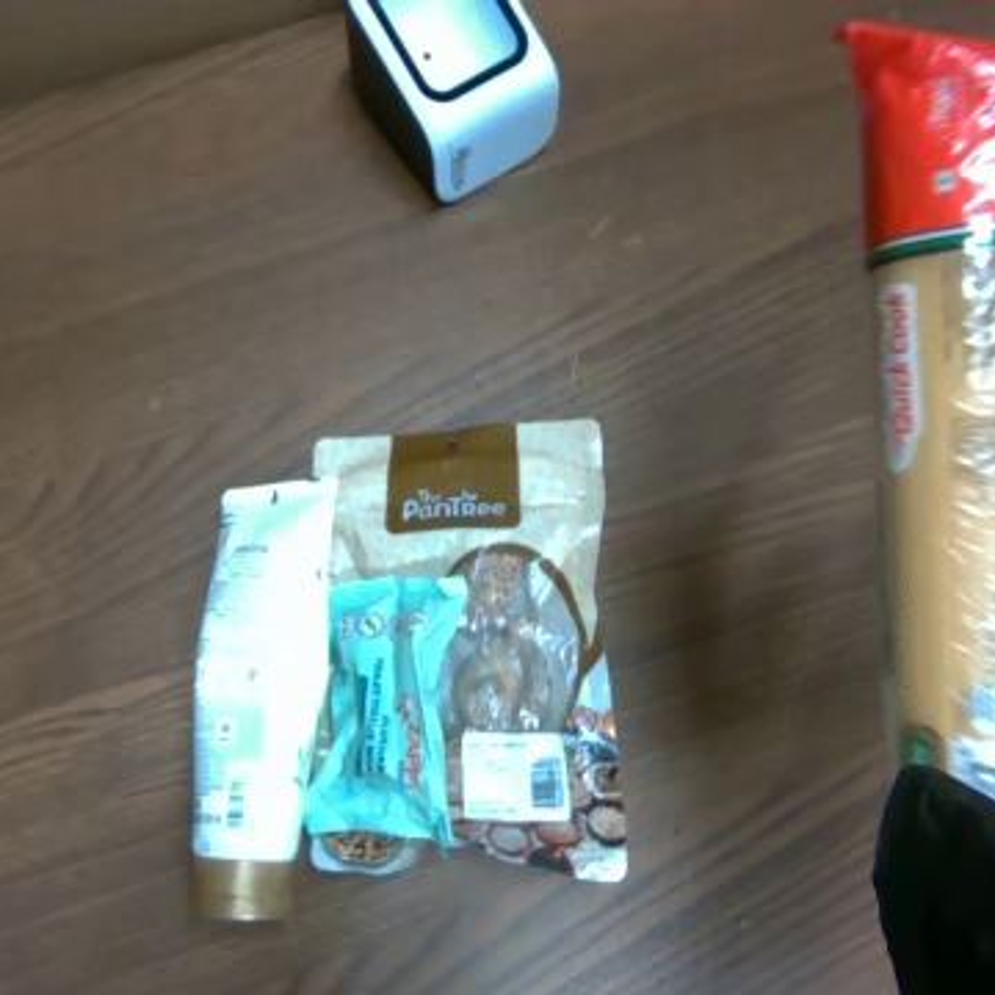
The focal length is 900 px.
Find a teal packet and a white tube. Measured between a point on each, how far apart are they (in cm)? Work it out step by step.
Teal packet: pixel (377, 791), depth ≈ 42.1 cm
White tube: pixel (261, 648), depth ≈ 44.6 cm
Gap in the image plane ≈ 8.6 cm
Depth gap = 44.6 - 42.1 = 2.5 cm
Total distance = √(gap in the image plane² + depth gap²) = √(8.6² + 2.5²) = 9.0 cm
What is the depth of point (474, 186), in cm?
55.6
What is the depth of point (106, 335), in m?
0.534
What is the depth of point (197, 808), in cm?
42.6
